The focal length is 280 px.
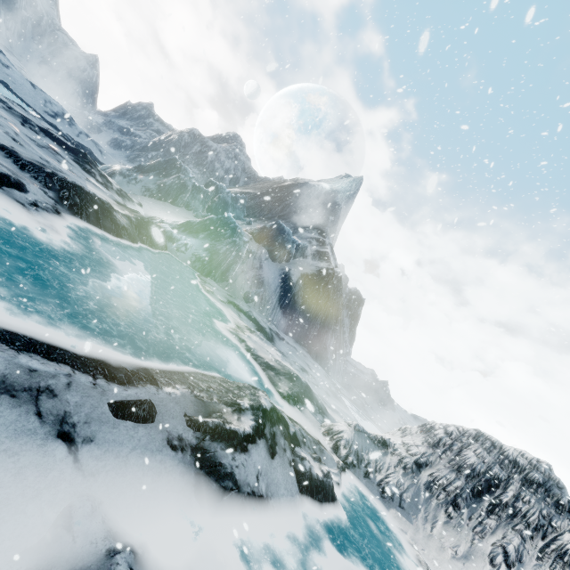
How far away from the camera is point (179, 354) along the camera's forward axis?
8766 mm

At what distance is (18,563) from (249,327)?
55.7 feet

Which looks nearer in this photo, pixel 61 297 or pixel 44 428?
pixel 44 428

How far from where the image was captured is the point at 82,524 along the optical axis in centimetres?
306

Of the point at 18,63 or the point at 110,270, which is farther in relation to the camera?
the point at 18,63

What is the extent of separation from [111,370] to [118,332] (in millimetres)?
2382

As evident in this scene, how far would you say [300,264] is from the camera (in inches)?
1483

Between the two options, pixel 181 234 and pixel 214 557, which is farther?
pixel 181 234

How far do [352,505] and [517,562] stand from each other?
250 inches

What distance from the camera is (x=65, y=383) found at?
406 cm

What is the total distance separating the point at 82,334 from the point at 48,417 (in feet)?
9.46

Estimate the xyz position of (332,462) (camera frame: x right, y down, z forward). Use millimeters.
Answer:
(1630, 6079, 9750)

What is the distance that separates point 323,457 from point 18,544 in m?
8.36

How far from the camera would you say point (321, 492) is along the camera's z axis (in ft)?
23.4

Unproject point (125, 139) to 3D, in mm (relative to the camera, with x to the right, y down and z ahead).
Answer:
(-41054, -37394, 73188)

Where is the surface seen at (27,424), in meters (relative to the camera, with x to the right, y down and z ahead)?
(-3.03, 1.64, 3.35)

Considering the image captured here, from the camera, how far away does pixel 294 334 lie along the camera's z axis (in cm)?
3112

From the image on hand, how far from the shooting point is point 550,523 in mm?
10477

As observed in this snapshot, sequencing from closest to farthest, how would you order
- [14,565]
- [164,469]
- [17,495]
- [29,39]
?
[14,565] → [17,495] → [164,469] → [29,39]

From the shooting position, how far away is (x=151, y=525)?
3701 millimetres

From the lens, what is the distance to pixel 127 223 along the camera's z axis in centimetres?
1661

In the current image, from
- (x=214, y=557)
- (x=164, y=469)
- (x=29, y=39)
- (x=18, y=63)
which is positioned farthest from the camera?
(x=29, y=39)

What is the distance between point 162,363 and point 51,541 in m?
4.60
